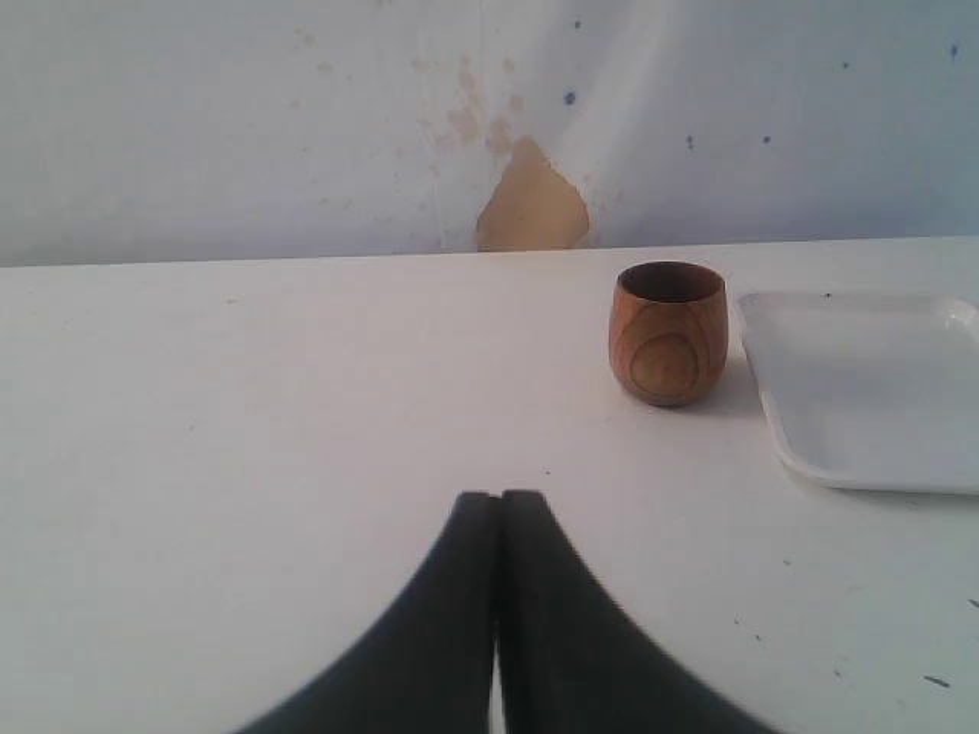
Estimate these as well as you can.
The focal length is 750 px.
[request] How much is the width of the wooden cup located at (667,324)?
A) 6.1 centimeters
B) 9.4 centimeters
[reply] A
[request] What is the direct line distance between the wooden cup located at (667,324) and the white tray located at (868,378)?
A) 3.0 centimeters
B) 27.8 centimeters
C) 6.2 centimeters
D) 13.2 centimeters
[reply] D
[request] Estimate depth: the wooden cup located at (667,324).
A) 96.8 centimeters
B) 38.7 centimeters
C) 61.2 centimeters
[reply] B
